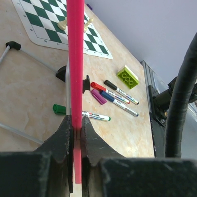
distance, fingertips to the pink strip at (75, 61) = 78mm
